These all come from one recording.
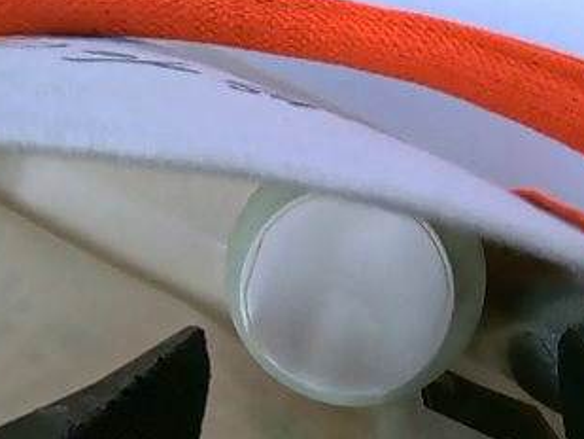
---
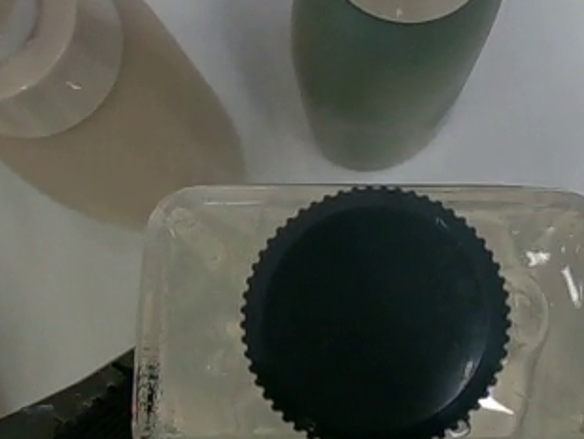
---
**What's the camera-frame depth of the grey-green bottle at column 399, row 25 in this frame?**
approximately 19.5cm

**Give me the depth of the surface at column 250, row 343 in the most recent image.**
approximately 10.0cm

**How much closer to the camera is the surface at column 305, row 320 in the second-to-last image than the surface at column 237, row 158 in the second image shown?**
15.3cm

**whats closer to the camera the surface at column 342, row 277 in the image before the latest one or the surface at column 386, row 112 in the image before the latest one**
the surface at column 342, row 277 in the image before the latest one

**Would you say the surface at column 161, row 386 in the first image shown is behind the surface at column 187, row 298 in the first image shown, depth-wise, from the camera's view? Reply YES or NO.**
NO

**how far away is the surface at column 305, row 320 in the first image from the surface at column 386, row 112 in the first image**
approximately 16.7cm

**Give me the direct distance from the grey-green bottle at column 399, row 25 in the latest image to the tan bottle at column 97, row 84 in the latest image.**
approximately 7.8cm

